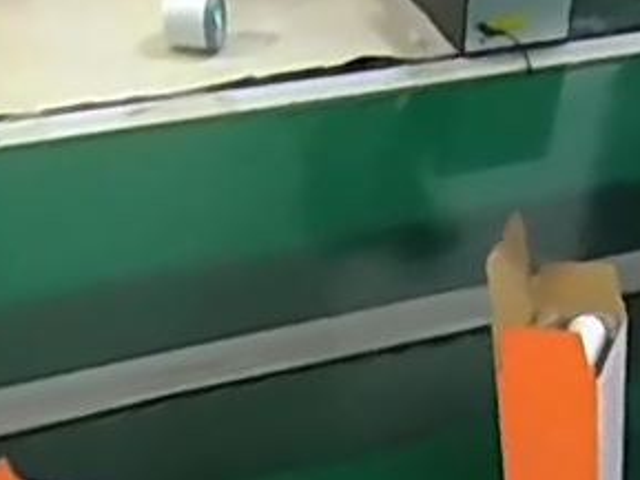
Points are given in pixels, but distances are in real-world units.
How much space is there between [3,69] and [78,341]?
716 millimetres

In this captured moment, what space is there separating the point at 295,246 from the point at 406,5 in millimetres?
657

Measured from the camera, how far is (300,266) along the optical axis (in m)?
2.01

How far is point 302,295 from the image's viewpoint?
2.05m

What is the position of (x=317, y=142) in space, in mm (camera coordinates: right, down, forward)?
(-1, -145, 1931)

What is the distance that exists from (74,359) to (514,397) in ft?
4.39

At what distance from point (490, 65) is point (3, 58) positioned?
48.5cm

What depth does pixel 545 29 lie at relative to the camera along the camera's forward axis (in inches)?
52.93

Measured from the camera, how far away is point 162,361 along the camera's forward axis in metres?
0.90

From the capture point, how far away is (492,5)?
1302 mm

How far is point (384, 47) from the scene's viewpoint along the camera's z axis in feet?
4.30

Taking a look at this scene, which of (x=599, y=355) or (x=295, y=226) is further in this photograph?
(x=295, y=226)

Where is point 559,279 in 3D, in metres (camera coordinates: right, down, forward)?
(0.138, 0.022, 0.717)

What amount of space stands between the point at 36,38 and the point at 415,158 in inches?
28.52

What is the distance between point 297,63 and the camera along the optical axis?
1302mm

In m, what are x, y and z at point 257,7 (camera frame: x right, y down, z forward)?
(-0.064, -0.251, 1.414)

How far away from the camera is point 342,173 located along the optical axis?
194.8 cm

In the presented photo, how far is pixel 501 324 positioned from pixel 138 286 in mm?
1350

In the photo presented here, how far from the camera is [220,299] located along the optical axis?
6.555ft
